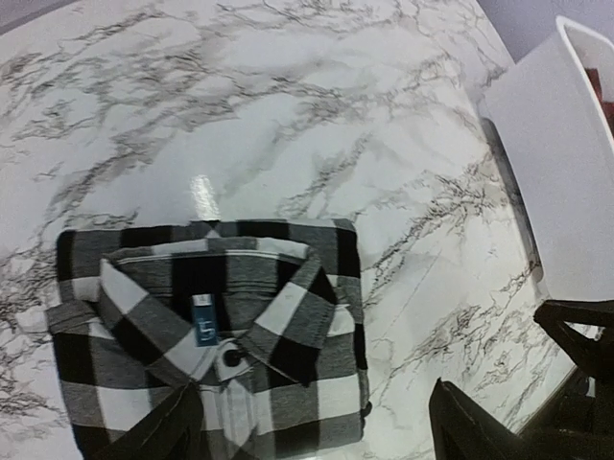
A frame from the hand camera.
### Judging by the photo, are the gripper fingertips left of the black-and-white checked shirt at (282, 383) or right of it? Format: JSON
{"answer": "right"}

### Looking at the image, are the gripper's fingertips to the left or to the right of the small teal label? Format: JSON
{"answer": "right"}

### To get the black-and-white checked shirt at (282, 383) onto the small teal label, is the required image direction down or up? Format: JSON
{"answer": "up"}

